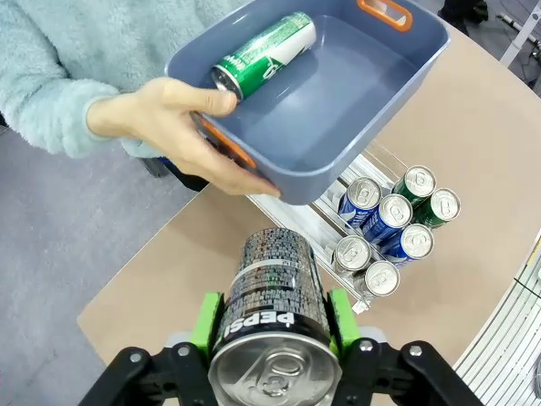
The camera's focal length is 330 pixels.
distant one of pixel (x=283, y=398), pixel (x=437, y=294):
pixel (x=437, y=294)
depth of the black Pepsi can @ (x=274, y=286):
13 centimetres
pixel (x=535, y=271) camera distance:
65 centimetres
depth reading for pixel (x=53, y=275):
152 centimetres
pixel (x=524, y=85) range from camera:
66 centimetres
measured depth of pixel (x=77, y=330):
142 centimetres
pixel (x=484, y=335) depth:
62 centimetres
